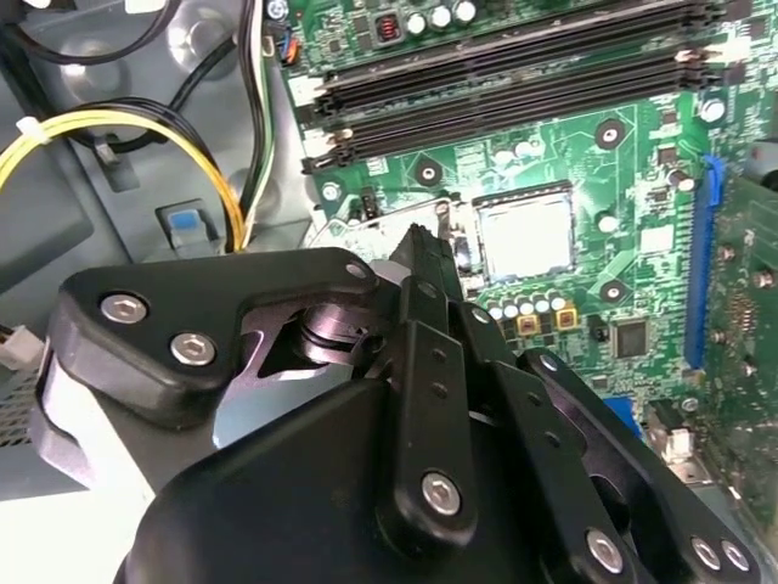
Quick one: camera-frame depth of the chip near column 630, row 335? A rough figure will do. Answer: 24 cm
